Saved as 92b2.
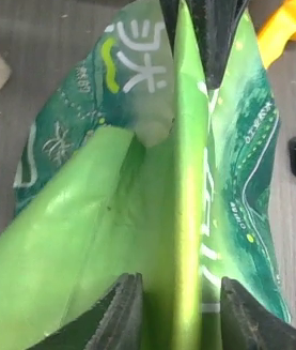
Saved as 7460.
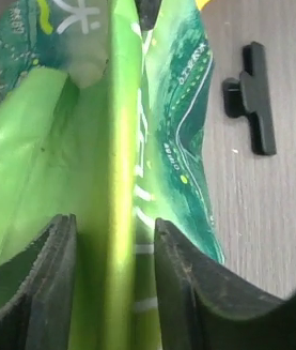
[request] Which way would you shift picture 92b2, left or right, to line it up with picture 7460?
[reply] Left
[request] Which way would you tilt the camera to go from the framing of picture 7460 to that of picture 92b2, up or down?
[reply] Up
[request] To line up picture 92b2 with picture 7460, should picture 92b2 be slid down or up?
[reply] Up
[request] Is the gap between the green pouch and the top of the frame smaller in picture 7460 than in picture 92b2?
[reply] Yes
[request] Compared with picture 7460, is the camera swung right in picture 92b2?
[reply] No
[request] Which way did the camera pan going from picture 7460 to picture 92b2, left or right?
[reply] Left
